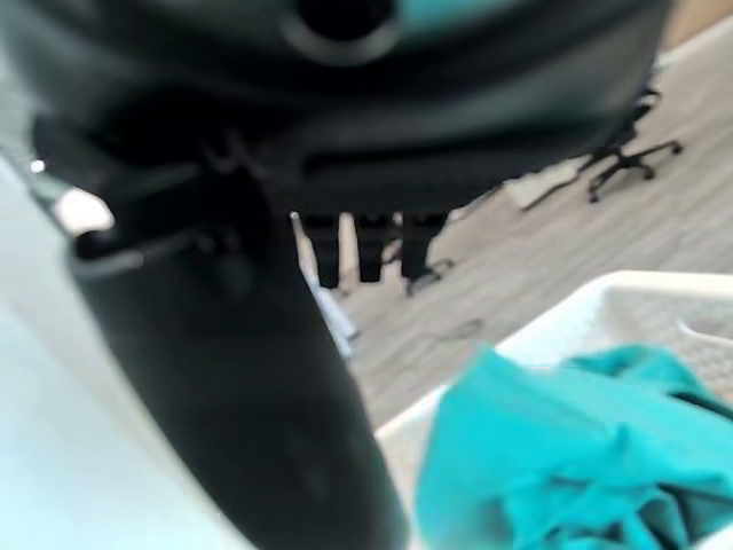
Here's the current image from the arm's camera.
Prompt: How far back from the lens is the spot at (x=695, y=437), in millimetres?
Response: 172mm

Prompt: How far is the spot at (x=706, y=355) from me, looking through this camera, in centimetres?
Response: 28.7cm

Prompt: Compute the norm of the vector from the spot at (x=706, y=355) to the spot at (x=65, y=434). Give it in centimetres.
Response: 46.9cm

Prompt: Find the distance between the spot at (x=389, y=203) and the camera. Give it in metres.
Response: 0.067m

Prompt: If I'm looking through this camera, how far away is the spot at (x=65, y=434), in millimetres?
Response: 203mm

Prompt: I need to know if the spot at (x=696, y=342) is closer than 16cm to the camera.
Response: no

